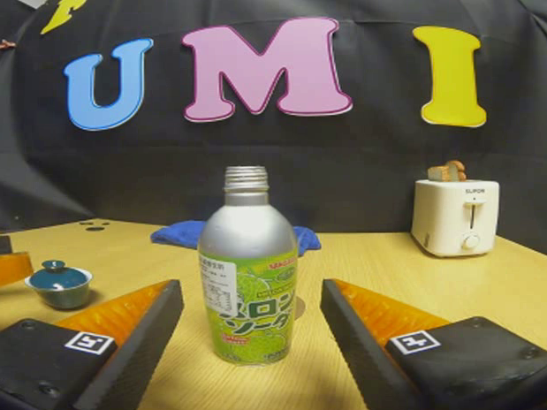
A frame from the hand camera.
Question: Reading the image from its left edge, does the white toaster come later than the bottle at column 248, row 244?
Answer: yes

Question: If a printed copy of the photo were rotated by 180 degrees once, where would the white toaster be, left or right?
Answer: left

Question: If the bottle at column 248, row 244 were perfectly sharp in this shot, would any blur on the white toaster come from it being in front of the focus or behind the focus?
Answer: behind the focus

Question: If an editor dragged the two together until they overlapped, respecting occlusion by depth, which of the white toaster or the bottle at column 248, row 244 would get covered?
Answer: the white toaster

